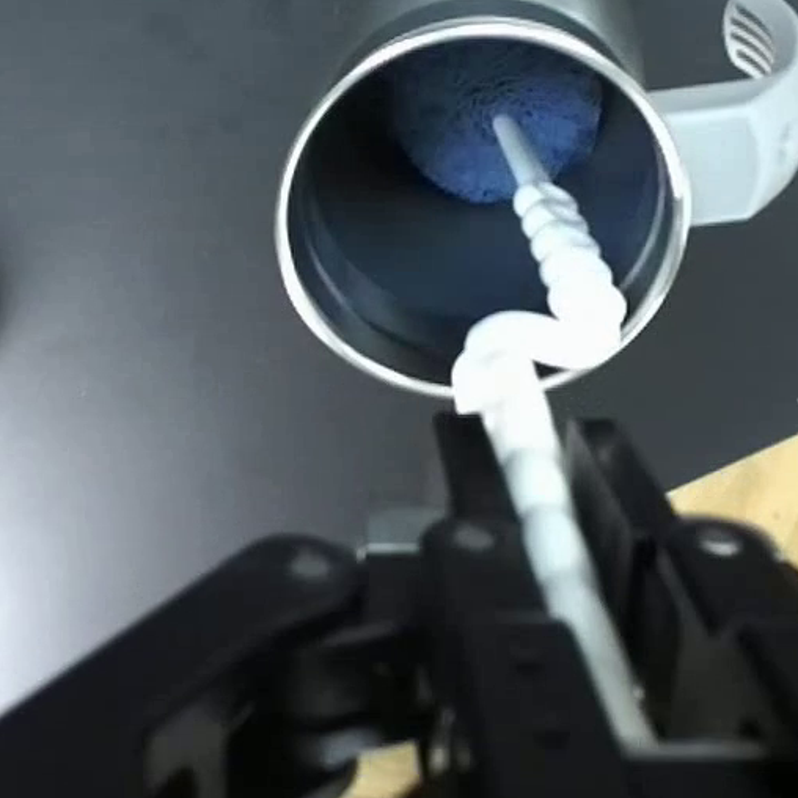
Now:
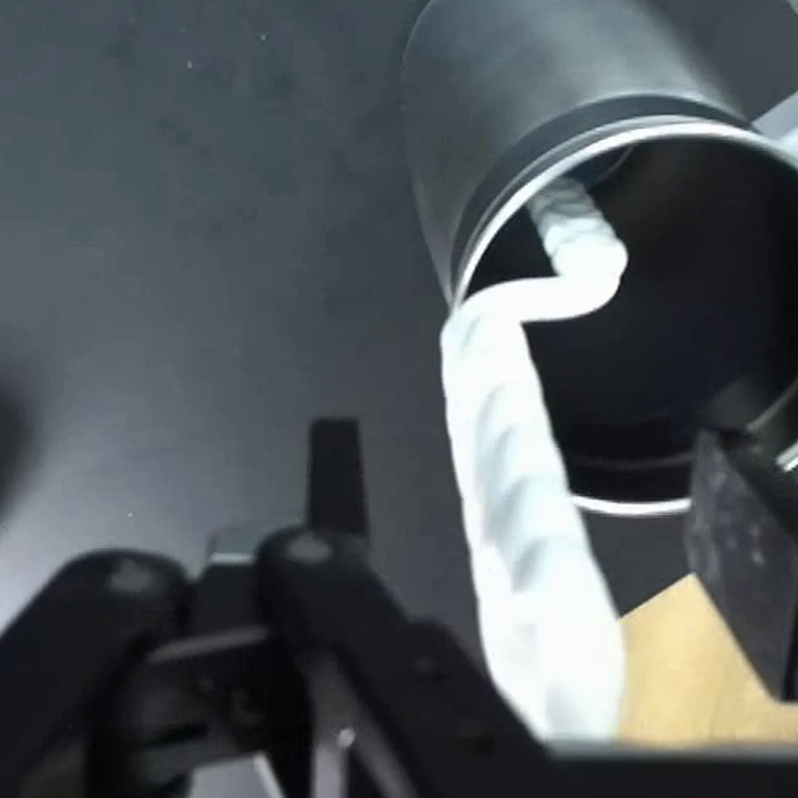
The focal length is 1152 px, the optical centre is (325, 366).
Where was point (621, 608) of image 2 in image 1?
hidden
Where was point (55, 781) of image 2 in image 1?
on the gripper
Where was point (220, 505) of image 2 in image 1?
[170, 394]
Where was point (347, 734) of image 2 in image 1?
on the gripper
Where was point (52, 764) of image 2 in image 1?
on the gripper
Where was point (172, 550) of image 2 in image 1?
[120, 430]
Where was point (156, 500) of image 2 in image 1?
[110, 381]
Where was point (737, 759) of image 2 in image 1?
on the gripper
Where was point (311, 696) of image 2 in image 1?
on the gripper
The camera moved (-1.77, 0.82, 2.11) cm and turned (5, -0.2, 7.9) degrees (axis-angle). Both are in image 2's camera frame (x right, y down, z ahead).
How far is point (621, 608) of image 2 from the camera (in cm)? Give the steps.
Same point in image 1: hidden, so can't triangulate
Depth ≈ 53.7 cm
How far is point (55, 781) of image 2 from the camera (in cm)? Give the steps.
Same point in image 1: it moves with the camera, so can't triangulate
Depth ≈ 9.2 cm
